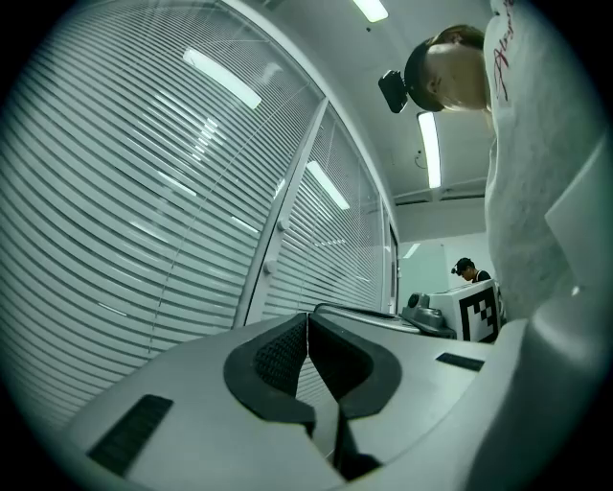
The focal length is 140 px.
distance between the surface at 313,279 and the knobs at 281,227 (mm) = 229
the knobs at 281,227 depth (from camera) (mm) = 356
nearer item, the surface at 365,300 vs the surface at 384,221 = surface at 365,300
depth to the surface at 291,252 (mm) = 426
sensor-to-surface at 313,279 distance (mm) = 491
distance the surface at 424,195 to the surface at 379,303 (mm) = 3070
further back: the surface at 424,195 or the surface at 210,171 = surface at 424,195
point-to-point distance the surface at 365,300–the surface at 291,252 (mm) = 668
